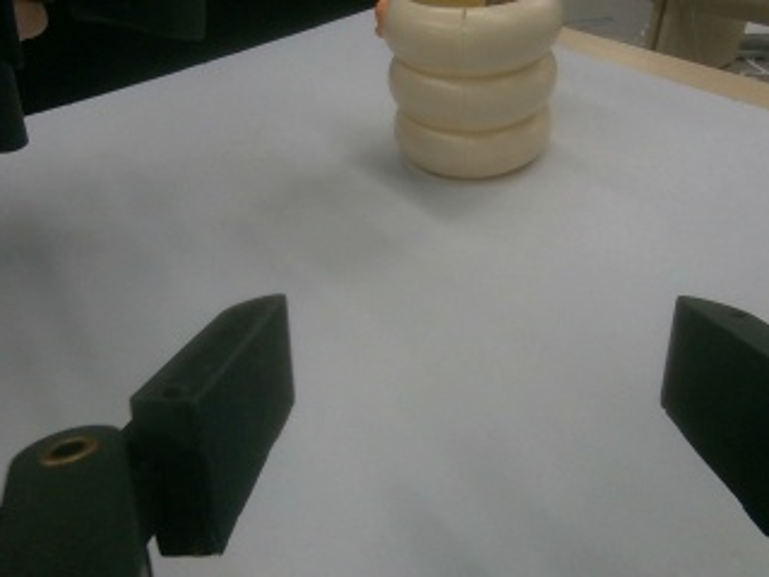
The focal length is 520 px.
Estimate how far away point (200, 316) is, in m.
0.258
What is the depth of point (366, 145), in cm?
36.5
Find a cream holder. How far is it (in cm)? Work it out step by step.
Pixel: (474, 66)
Edge pixels: (390, 88), (551, 88)
Apparent size = 551 - 390 = 161 px
Actual size: about 9.2 cm
Distance from the camera = focal length * actual size / apparent size = 520 * 9.2 / 161 = 29.7 cm
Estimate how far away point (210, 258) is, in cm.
28.8
